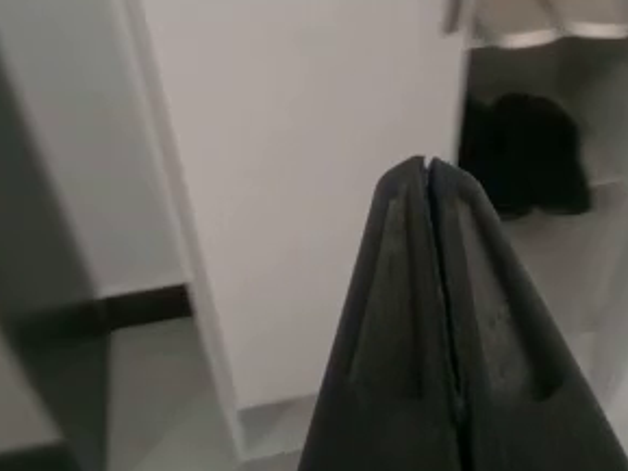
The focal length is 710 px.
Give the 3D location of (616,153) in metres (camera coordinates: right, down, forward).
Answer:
(0.366, -0.100, 0.841)

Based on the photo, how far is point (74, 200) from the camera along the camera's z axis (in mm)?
987

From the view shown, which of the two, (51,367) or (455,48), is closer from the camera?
(455,48)

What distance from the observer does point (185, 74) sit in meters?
0.535

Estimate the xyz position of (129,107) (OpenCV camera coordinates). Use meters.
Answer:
(-0.224, -0.157, 0.890)

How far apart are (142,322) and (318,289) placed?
0.506m

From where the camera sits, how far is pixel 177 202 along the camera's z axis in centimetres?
61.4

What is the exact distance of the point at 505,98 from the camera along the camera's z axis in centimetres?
90.3

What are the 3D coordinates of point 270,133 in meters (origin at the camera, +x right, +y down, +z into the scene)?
(-0.035, -0.084, 0.592)

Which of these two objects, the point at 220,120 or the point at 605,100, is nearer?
the point at 220,120

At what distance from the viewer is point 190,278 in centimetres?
68.3

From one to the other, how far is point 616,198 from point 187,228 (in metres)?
0.534

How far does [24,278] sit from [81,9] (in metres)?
0.298

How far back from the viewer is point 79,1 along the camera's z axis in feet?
2.579

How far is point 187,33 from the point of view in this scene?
0.511 meters

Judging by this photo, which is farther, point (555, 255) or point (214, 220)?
point (555, 255)

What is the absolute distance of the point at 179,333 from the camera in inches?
45.06

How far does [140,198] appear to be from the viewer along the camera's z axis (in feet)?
3.297

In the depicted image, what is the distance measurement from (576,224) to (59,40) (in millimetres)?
705

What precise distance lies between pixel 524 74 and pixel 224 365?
1.820 ft

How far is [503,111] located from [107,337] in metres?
0.686
